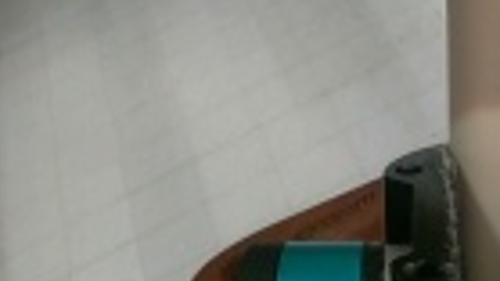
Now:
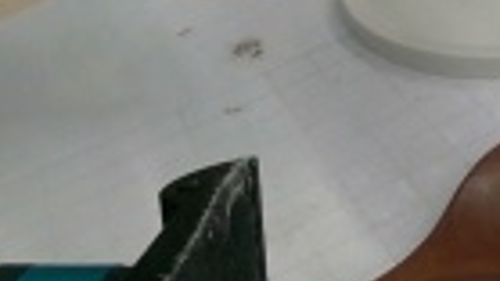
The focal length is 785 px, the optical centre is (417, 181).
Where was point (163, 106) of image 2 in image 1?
out of view
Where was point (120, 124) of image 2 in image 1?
out of view
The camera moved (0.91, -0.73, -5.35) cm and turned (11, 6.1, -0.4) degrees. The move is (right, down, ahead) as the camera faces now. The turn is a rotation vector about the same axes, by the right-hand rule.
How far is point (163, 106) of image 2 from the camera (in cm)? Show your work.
Match in image 1: out of view, so can't triangulate
Estimated depth ≈ 40.1 cm
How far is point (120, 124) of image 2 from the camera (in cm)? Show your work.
Match in image 1: out of view, so can't triangulate
Estimated depth ≈ 39.8 cm
